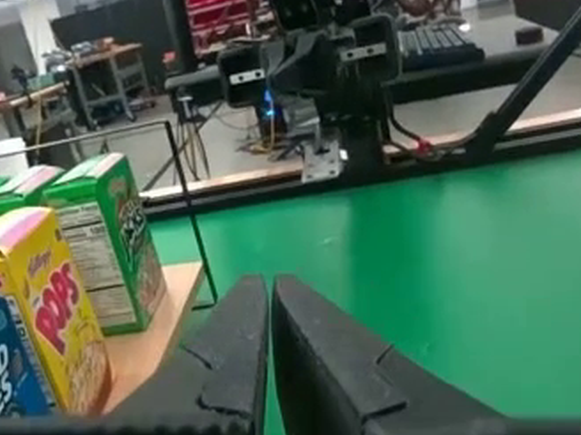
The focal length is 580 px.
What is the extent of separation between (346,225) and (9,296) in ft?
1.407

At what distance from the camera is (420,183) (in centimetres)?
73.0

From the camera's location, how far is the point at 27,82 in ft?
15.775

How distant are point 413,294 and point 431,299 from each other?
0.057 feet

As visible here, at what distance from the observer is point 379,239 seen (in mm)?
598

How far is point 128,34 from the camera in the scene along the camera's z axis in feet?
16.930

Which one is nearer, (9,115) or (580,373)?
(580,373)

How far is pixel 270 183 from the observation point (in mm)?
822

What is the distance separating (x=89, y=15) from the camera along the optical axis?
4.998 meters

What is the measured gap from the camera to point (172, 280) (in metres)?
0.497

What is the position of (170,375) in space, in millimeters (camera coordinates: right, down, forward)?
(-14, 18, 66)

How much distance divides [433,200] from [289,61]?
0.243 meters

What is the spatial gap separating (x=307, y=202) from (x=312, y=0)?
268 mm

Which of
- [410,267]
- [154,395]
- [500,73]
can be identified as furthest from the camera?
[500,73]

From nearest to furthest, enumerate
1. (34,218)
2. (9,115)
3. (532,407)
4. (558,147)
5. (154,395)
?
(154,395) < (34,218) < (532,407) < (558,147) < (9,115)

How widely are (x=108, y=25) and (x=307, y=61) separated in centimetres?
511.1

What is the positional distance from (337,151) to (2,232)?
590 mm

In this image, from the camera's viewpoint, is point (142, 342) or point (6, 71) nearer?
point (142, 342)

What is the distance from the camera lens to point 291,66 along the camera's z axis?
1.722 feet

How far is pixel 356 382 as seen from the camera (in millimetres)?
67

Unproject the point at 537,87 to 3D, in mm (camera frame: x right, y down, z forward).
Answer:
(287, -154, 710)

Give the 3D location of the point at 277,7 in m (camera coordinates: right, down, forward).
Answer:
(-0.014, -0.212, 0.575)

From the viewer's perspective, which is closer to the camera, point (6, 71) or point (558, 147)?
point (558, 147)
